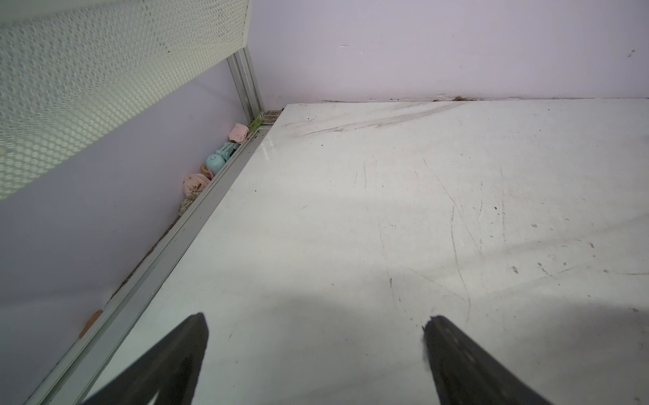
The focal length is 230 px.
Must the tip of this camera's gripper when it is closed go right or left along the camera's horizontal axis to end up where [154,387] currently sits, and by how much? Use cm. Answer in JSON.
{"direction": "left", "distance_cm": 4.9}

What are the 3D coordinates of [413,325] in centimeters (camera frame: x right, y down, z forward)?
(6.7, 8.4, 16.3)

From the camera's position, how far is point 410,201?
0.24 meters

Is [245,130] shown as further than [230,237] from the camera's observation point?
Yes

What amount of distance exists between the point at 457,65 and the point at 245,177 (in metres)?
0.35

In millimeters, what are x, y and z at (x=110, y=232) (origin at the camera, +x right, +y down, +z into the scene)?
(-238, 35, 259)

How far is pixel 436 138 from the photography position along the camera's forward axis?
30.7cm

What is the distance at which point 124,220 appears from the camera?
0.27 m

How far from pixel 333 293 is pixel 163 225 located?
0.880 feet

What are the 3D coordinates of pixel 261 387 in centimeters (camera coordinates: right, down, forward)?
(-3.9, 11.7, 15.1)

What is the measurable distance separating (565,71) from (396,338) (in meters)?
0.41

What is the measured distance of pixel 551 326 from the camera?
151 millimetres

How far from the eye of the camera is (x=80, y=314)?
238mm

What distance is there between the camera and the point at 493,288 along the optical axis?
17.2 centimetres

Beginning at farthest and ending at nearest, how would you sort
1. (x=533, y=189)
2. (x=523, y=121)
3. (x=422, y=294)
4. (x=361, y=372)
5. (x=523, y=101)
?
(x=523, y=101) > (x=523, y=121) > (x=533, y=189) > (x=422, y=294) > (x=361, y=372)

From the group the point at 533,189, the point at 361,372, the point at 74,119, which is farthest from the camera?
the point at 533,189

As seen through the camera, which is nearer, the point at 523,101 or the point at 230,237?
the point at 230,237

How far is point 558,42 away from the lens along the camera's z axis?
0.967ft

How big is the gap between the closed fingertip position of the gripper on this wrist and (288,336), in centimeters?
8.9

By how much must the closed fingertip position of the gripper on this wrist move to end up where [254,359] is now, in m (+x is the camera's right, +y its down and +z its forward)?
(-0.046, 0.056, 0.066)

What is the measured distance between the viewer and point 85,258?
0.24 meters

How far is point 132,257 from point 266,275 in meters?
0.20

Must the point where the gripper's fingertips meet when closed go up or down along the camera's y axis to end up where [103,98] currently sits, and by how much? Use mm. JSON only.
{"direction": "up", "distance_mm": 102}

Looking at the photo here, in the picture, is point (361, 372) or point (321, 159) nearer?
point (361, 372)

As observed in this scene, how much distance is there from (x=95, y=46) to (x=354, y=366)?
0.22 metres

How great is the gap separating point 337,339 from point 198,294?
0.416ft

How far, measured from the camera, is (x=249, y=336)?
0.566 feet
